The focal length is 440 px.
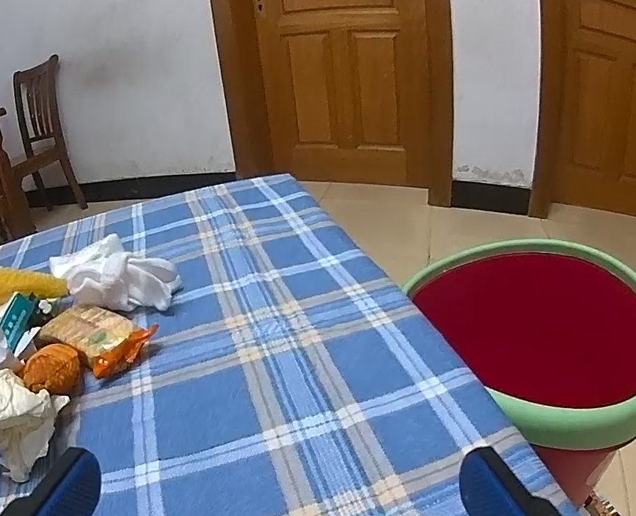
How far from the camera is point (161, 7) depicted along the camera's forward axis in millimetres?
1679

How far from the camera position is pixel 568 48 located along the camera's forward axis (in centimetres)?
151.5

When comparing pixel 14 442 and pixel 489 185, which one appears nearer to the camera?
pixel 14 442

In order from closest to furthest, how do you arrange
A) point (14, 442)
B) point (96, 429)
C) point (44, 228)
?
1. point (14, 442)
2. point (96, 429)
3. point (44, 228)

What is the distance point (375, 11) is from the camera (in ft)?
5.579

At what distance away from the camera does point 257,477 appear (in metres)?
0.178

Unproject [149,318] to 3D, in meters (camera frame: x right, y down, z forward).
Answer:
(-0.121, 0.042, 0.295)

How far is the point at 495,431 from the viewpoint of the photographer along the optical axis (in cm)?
18.9

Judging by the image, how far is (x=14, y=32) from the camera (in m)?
1.819

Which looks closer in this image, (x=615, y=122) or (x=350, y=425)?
(x=350, y=425)

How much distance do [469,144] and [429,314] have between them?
1496mm

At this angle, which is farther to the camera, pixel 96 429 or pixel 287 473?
pixel 96 429

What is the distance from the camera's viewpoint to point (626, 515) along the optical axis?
578 millimetres

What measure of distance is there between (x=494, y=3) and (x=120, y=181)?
2006 millimetres

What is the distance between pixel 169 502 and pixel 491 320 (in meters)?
0.377

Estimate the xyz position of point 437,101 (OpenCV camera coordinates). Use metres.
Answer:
(0.484, -0.640, 1.646)

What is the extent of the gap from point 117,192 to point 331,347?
90.80 inches

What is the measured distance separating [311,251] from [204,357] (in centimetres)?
14.2

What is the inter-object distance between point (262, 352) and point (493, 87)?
1.669 metres

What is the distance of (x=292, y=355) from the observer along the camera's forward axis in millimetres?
251

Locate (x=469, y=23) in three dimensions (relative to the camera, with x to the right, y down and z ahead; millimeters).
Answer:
(593, -925, 1449)

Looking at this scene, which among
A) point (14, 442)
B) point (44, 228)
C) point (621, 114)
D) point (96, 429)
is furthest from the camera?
point (44, 228)

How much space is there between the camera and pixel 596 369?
1.222 ft
